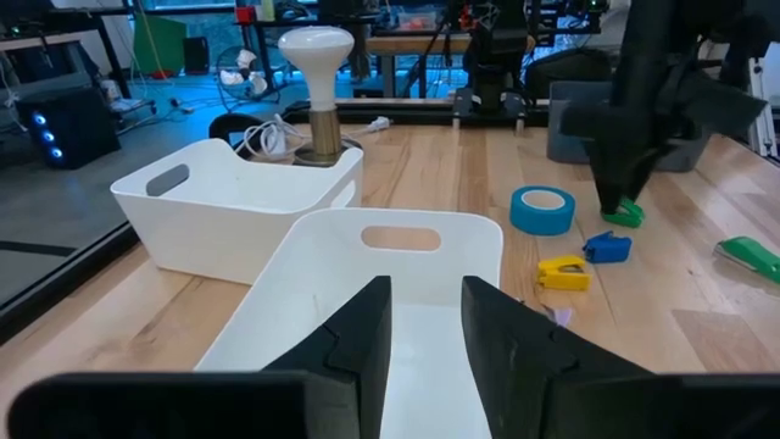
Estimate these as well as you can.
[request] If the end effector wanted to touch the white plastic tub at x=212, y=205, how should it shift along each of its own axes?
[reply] Move the gripper 0.145 m left, 0.032 m down and 0.183 m forward.
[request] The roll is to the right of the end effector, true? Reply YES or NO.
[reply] YES
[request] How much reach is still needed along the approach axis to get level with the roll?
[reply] That'd be 0.282 m.
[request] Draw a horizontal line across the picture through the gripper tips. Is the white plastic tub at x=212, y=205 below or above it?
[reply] In the picture, the white plastic tub at x=212, y=205 is above the gripper tips.
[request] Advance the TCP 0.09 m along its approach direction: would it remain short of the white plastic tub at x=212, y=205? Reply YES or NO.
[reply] YES
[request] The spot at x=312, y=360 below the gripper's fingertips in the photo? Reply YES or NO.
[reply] YES.
